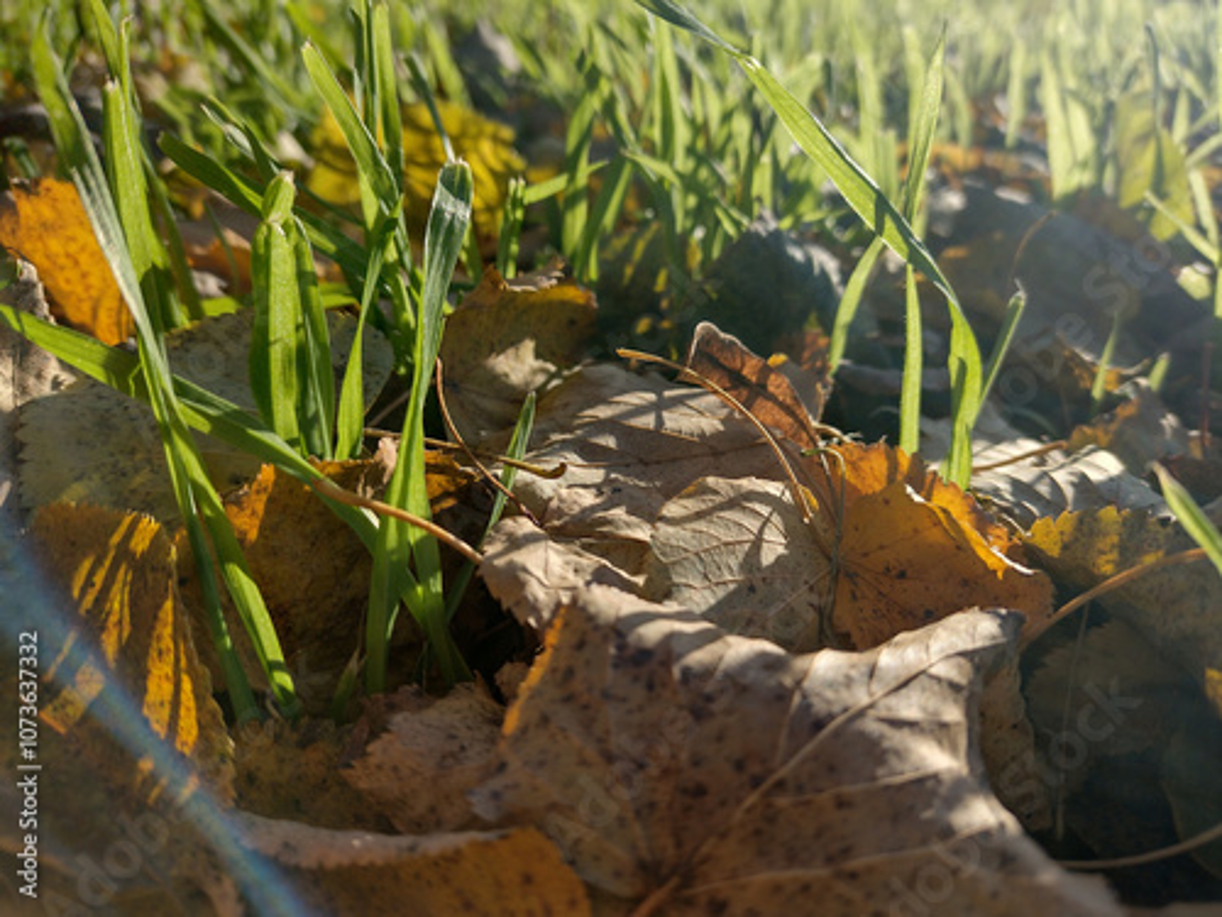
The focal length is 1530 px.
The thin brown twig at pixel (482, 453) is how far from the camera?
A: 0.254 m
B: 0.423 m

A

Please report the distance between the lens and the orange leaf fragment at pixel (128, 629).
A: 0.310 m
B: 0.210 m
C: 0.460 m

B

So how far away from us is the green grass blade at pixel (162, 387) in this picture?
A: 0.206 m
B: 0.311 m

A

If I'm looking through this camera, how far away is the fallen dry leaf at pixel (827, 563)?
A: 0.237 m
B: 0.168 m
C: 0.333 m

A

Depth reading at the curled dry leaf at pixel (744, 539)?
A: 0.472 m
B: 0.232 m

B

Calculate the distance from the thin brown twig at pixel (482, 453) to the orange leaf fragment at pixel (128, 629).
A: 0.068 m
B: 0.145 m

A

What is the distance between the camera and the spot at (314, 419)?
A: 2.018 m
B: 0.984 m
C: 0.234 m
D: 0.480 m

C

